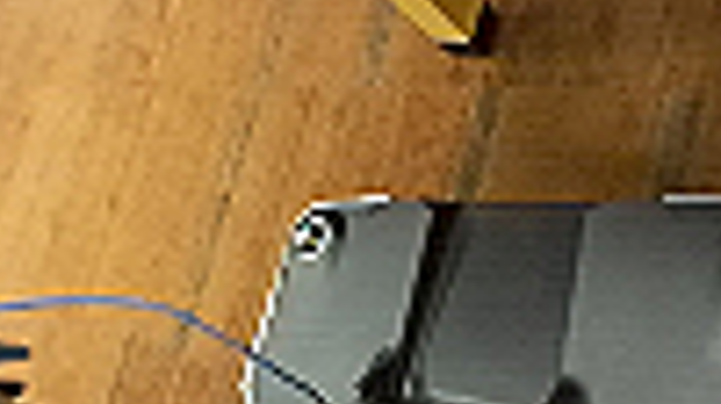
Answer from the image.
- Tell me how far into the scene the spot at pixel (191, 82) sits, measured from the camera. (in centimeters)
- ~173 cm.
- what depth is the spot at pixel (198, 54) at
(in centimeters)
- ~174 cm.
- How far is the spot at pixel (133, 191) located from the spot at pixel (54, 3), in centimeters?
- ~112 cm.
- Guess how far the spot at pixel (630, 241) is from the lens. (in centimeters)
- ~58 cm.
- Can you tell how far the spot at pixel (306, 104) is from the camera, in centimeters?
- ~140 cm.
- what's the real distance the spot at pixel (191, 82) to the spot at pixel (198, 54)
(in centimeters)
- ~8 cm.
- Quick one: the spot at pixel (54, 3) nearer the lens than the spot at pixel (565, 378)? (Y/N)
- N.
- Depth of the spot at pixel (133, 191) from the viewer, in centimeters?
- ~177 cm.
